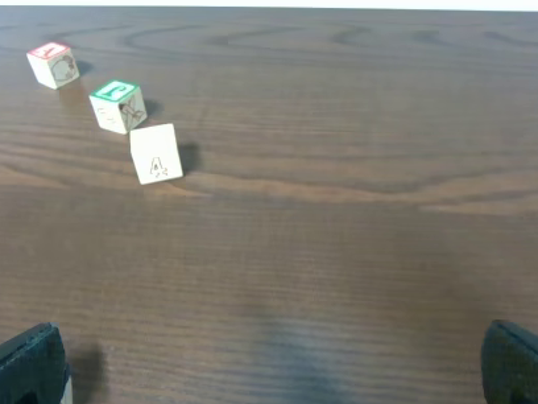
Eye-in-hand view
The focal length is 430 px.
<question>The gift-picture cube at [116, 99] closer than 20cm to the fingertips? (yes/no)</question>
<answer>No</answer>
